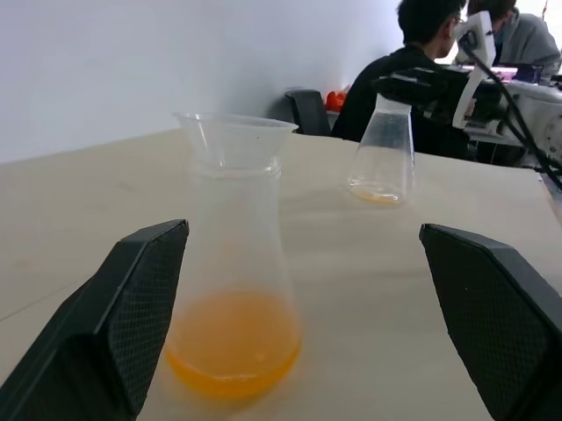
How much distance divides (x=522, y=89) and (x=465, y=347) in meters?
0.348

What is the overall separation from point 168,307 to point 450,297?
6.9cm

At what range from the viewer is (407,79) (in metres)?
0.381

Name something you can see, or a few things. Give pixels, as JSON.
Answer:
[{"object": "seated person", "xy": [383, 67]}, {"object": "funnel", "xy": [234, 135]}]

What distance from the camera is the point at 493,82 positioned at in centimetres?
33.2

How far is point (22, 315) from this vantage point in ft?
0.894

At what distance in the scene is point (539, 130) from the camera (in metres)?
0.326

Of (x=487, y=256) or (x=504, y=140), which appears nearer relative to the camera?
(x=487, y=256)

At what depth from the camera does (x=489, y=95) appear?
335 mm

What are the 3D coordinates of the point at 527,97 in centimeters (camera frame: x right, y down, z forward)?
(23.5, -11.0, 32.7)

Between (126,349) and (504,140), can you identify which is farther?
(504,140)

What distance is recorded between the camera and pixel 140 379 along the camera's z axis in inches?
2.66

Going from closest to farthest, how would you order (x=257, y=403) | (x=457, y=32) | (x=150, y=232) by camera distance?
(x=150, y=232), (x=257, y=403), (x=457, y=32)

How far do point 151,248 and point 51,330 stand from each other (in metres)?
0.023

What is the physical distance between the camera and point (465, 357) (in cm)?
7.8

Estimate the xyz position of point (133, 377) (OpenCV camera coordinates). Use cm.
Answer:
(-2.8, 3.2, 6.5)

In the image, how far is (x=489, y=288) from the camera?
0.070 metres

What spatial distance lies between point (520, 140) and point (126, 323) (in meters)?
0.392
